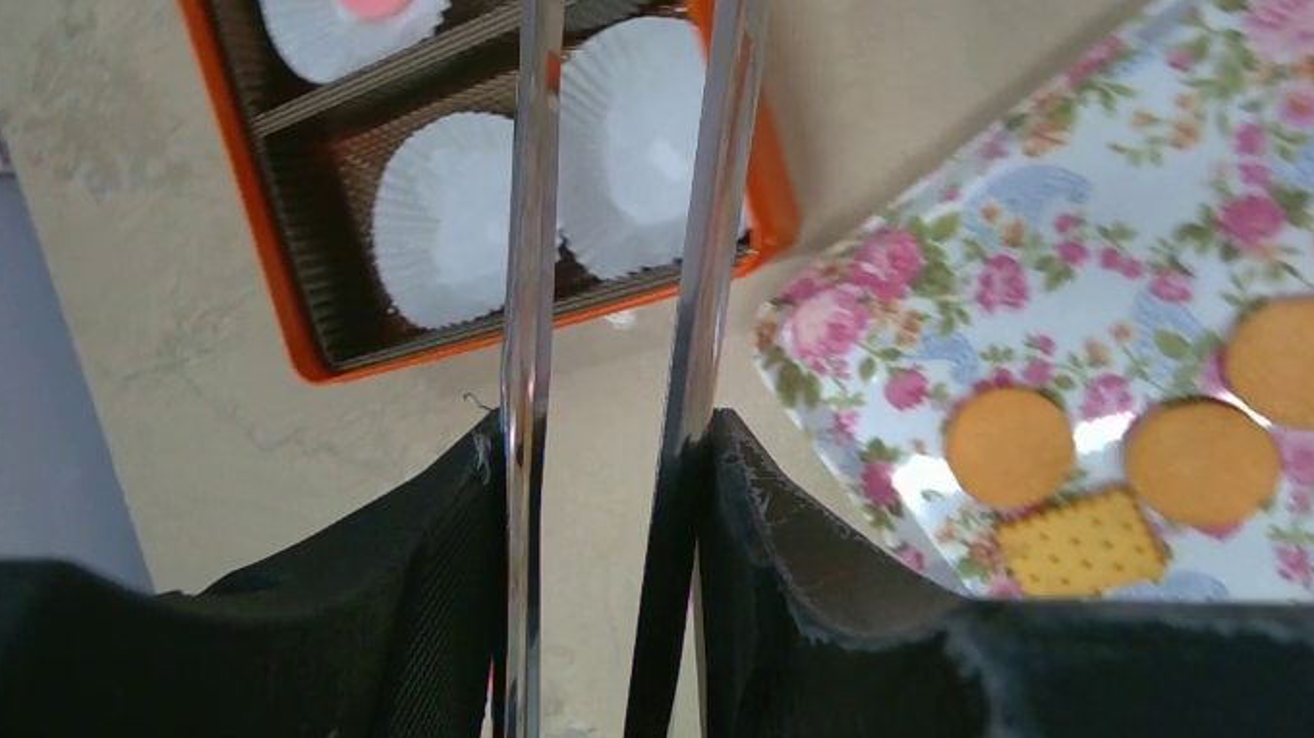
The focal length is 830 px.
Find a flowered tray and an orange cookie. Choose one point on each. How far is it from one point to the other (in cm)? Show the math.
Flowered tray: at (1059, 269), depth ≈ 27.9 cm
Orange cookie: at (1009, 433), depth ≈ 28.5 cm
Difference in the image plane ≈ 5.8 cm
Depth difference = 28.5 - 27.9 = 0.6 cm
Total distance = sqrt(difference in the image plane^2 + depth difference^2) = sqrt(5.8^2 + 0.6^2) = 5.8 cm
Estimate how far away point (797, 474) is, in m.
0.325
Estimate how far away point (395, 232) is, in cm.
35.0
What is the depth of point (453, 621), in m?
0.090
